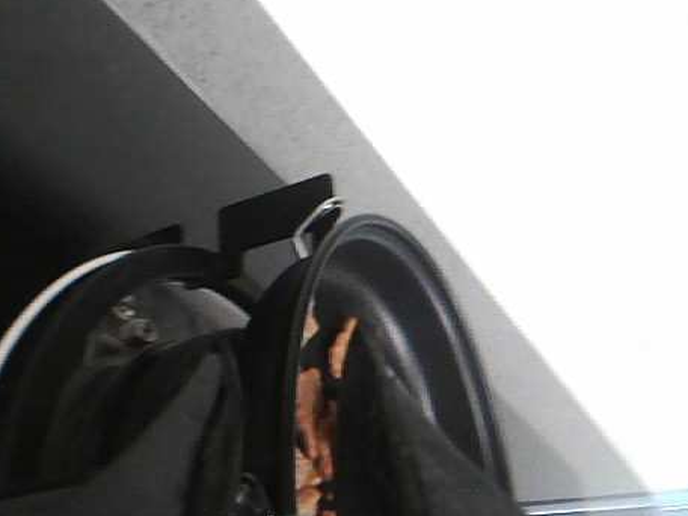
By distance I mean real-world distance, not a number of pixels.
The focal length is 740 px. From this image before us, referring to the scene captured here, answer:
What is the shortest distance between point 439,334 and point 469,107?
0.713ft

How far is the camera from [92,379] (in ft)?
0.67

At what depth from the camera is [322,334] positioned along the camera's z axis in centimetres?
24.4

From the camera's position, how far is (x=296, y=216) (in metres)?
0.26

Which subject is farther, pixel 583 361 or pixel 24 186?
pixel 583 361

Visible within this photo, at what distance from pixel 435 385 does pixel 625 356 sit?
0.53 m

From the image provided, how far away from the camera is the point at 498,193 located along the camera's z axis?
0.54 meters

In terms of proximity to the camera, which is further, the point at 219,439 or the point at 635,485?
the point at 635,485

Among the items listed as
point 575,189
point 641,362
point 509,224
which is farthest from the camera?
point 641,362

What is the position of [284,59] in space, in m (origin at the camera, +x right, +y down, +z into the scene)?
(-0.034, -0.112, 0.414)

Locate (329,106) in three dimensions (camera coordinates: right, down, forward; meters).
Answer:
(-0.009, -0.094, 0.455)

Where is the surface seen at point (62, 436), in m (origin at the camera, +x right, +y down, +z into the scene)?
(-0.072, 0.046, 0.188)

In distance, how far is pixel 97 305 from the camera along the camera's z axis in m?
0.22

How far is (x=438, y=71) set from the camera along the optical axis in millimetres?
440

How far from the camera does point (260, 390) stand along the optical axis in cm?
15.3

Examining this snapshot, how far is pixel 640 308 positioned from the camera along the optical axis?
2.209ft

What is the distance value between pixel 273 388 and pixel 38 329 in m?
0.09

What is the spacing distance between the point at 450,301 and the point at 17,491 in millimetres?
170

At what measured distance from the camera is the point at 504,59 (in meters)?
0.43

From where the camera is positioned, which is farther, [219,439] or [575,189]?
[575,189]

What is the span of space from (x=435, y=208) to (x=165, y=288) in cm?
33.3

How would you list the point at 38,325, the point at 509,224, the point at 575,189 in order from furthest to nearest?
the point at 509,224
the point at 575,189
the point at 38,325
